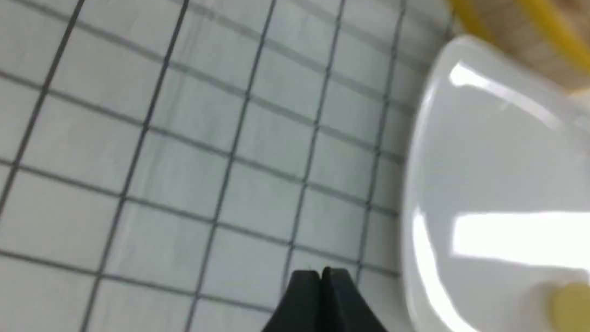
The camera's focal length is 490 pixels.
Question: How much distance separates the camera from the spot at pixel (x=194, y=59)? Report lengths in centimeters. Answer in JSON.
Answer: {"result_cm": 26.1}

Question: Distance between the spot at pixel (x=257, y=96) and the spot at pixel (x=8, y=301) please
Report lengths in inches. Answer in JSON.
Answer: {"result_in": 6.1}

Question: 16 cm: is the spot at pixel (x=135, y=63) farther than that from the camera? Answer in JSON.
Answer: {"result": true}

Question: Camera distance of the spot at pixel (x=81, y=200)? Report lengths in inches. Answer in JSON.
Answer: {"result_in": 9.0}

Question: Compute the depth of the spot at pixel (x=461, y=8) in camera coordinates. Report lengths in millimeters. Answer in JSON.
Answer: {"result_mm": 359}

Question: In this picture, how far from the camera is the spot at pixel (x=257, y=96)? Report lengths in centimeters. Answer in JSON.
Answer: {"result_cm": 27.5}

